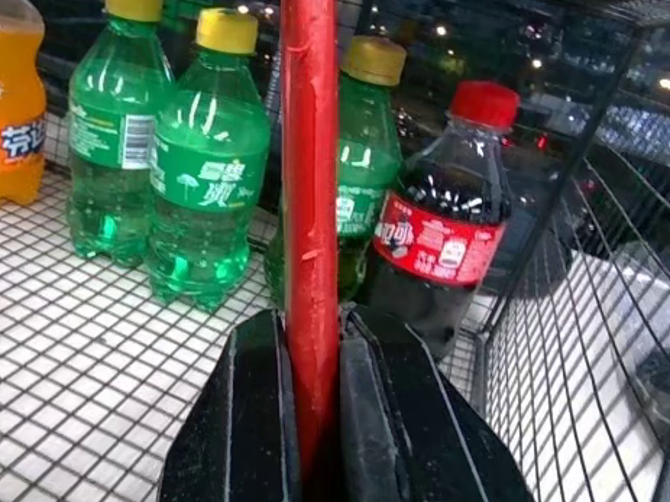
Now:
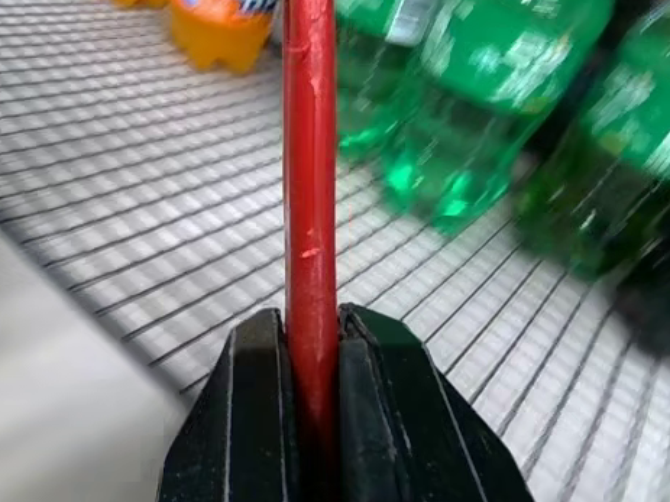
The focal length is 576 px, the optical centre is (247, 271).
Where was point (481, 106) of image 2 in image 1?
[199, 209]
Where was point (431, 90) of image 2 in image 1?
[165, 203]
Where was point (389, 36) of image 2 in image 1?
[125, 166]
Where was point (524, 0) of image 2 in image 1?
[203, 133]
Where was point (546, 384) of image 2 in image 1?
hidden
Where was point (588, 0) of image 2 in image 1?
[248, 127]
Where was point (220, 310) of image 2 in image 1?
[8, 419]
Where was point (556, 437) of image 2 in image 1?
hidden
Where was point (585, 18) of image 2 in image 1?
[249, 138]
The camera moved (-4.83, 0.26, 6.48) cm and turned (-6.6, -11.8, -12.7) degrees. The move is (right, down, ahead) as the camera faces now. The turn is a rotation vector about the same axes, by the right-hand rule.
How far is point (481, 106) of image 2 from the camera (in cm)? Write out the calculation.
Same point in image 1: (199, 209)
Lens distortion: small
Corrected for the turn = (199, 209) rotated by (6.6, 11.8, 12.7) degrees = (340, 144)
Parallax in x = 340 - 481 = -141 px
Pixels from centre = 340 - 247 = 93 px
Depth = (focal length * move right - pixels from centre * move ahead) / parallax = (576 * (-4.83) - 93 * 6.48) / (-141) = (-2782.08 - 602.64) / (-141) = -3384.72 / (-141) = 24.0 cm
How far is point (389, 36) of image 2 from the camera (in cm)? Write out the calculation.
Same point in image 1: (125, 166)
Lens distortion: small
Corrected for the turn = (125, 166) rotated by (6.6, 11.8, 12.7) degrees = (276, 87)
Parallax in x = 276 - 389 = -113 px
Pixels from centre = 276 - 247 = 29 px
Depth = (focal length * move right - pixels from centre * move ahead) / parallax = (576 * (-4.83) - 29 * 6.48) / (-113) = (-2782.08 - 187.92) / (-113) = -2970 / (-113) = 26.3 cm
